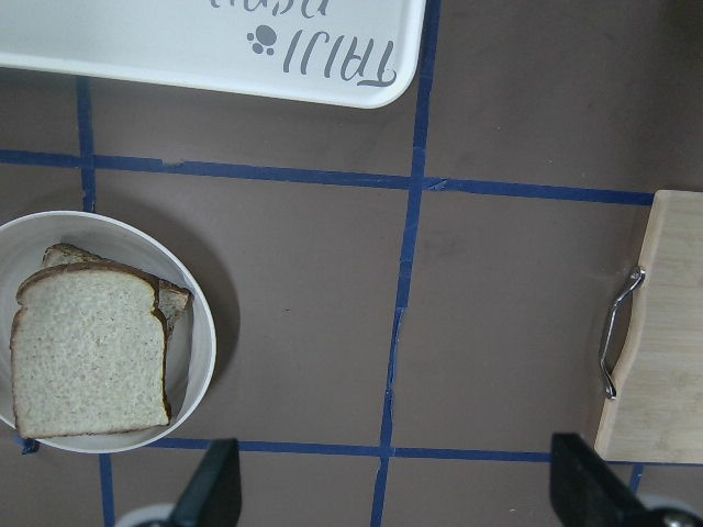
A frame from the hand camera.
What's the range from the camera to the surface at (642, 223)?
40.3 cm.
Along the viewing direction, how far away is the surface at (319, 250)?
40.0 cm.
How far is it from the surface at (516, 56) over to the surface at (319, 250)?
20.4 cm.
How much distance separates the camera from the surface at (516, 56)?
36.6 cm.
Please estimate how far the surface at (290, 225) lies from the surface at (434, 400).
19.5 cm.
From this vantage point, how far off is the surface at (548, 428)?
45.2 cm.
